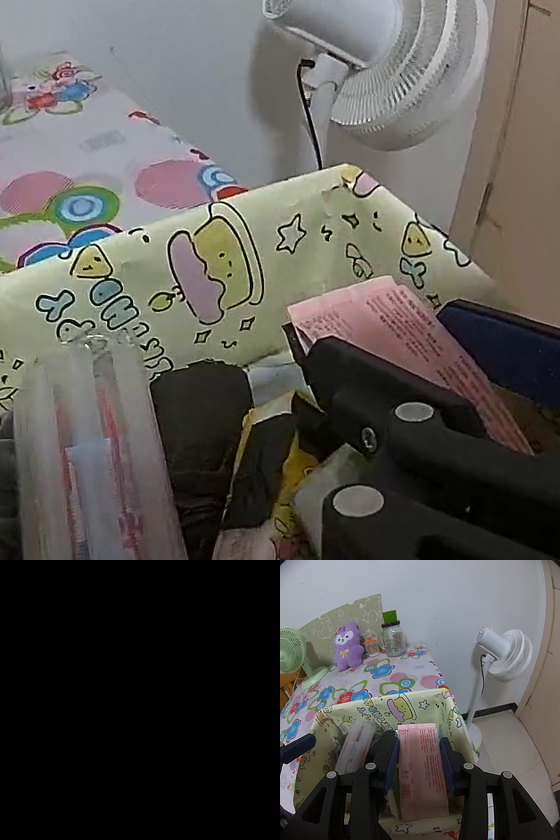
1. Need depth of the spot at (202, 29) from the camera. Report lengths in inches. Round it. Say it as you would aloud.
twenty-seven inches
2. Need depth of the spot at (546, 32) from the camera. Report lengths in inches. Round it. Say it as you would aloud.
thirty-six inches
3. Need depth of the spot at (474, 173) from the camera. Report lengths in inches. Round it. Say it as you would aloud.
forty-eight inches
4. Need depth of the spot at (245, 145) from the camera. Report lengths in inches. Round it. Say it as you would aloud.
thirty-four inches
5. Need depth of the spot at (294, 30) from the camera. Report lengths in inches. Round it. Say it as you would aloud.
twenty-four inches
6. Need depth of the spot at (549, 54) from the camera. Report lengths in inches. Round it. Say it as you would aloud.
thirty-six inches
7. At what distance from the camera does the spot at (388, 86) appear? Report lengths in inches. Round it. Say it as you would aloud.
twenty-five inches
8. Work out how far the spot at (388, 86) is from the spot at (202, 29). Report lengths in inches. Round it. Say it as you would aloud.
ten inches
